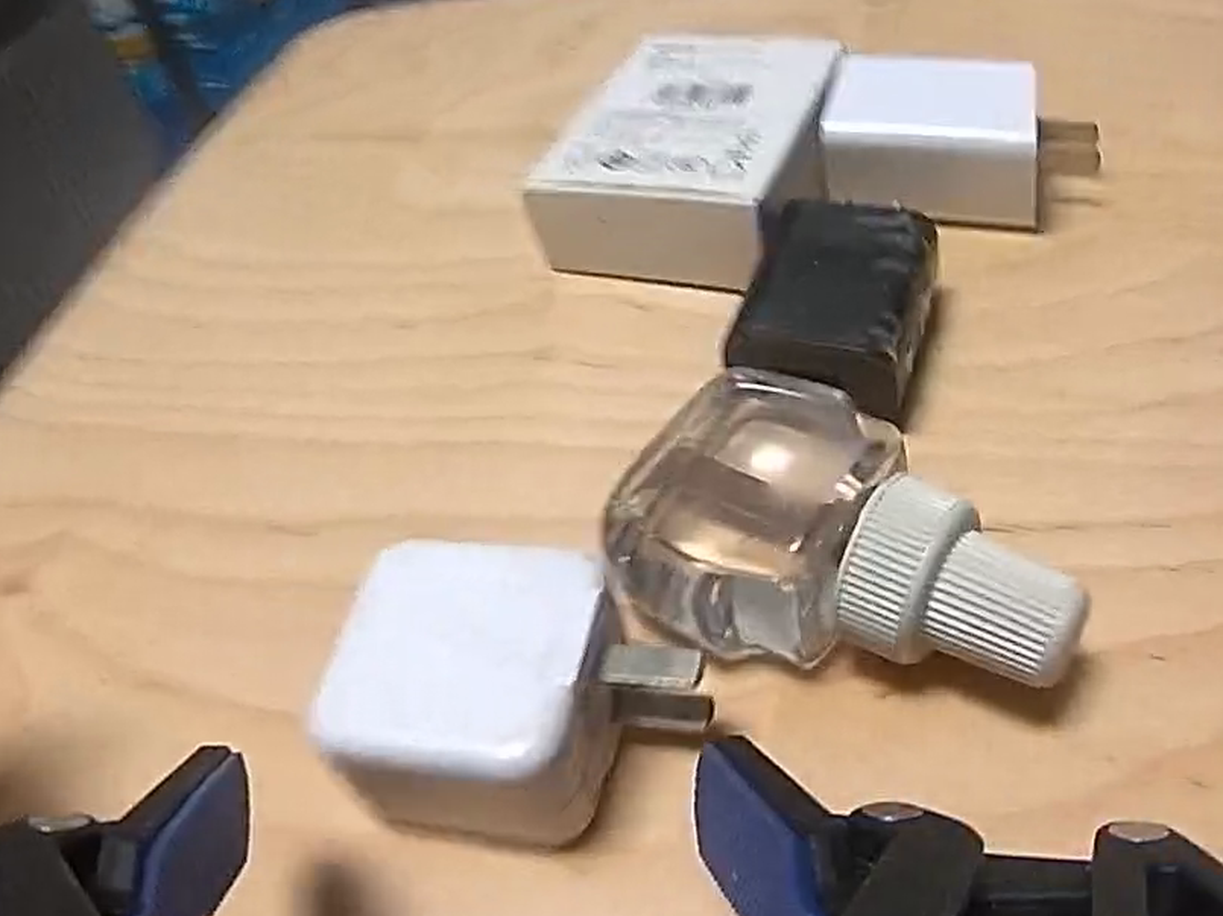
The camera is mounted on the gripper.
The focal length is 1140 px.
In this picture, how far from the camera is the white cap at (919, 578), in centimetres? 15.4 centimetres.
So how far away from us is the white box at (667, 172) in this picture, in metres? Roughly 0.238 metres.
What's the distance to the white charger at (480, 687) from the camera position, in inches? Maybe 6.4 inches.
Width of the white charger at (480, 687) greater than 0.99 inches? Yes.
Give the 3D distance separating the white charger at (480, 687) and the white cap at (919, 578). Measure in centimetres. It comes to 6.5 centimetres.
